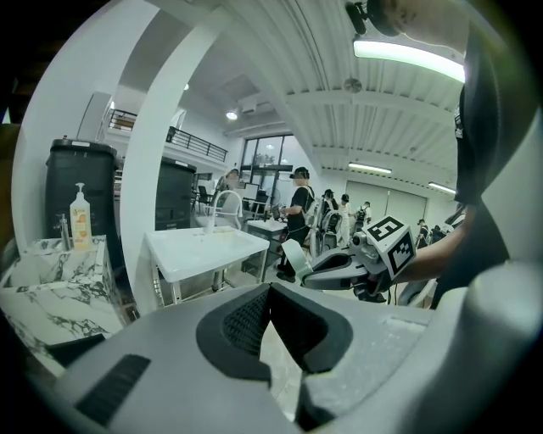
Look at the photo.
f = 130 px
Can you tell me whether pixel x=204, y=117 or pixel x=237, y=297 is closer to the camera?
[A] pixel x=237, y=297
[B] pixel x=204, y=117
A
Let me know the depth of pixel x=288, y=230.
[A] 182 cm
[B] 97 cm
A
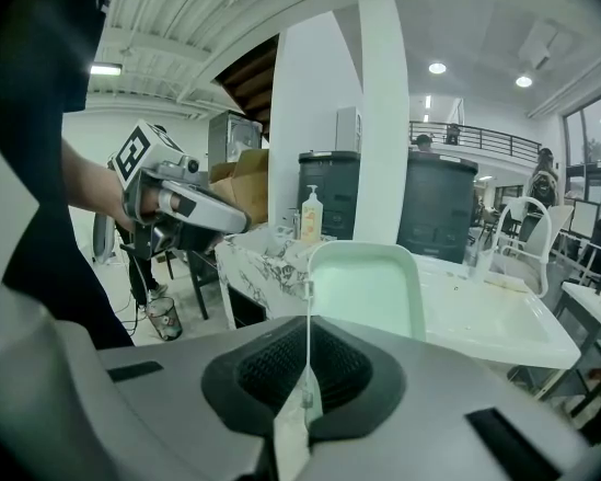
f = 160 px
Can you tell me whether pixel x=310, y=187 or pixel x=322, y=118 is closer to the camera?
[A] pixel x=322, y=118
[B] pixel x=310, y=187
B
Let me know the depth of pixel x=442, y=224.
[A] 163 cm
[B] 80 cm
B
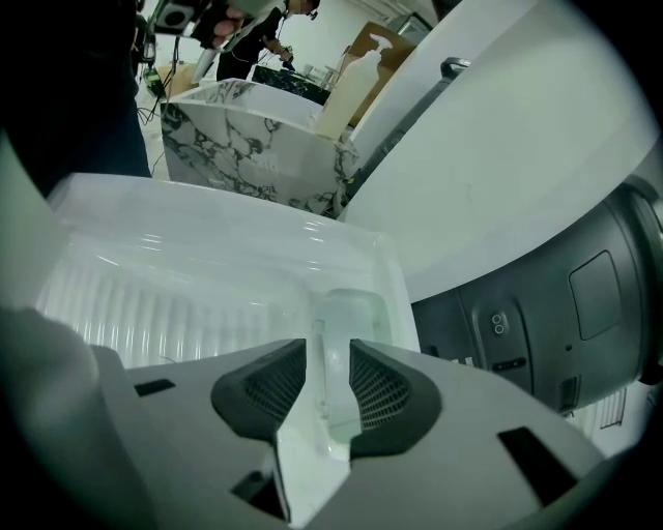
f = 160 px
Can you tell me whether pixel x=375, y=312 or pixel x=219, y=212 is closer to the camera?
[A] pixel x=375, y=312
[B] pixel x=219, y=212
B
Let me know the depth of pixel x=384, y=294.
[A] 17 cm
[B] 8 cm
A
